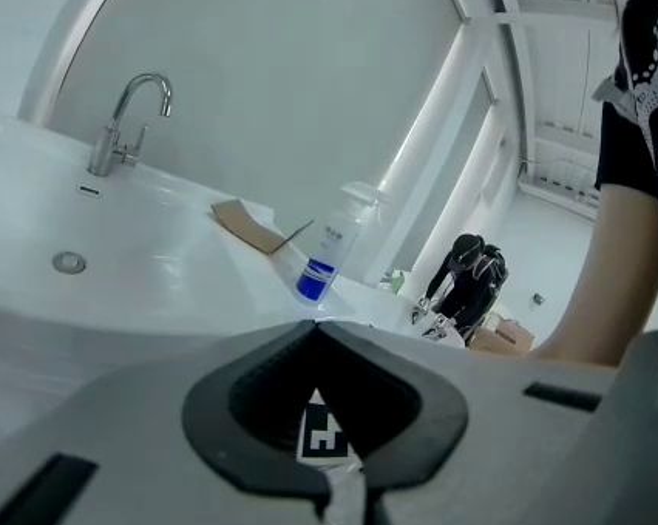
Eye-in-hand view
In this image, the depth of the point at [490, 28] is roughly 90.5 cm.
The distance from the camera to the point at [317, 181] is 106.9 cm.
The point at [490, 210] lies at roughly 250.6 cm from the camera.
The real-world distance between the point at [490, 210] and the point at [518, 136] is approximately 98.4 cm.
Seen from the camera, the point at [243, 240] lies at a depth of 55.0 cm.
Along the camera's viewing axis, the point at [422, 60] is 99.6 cm out.
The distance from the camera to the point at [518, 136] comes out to 209.2 cm.
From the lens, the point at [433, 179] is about 134.6 cm away.
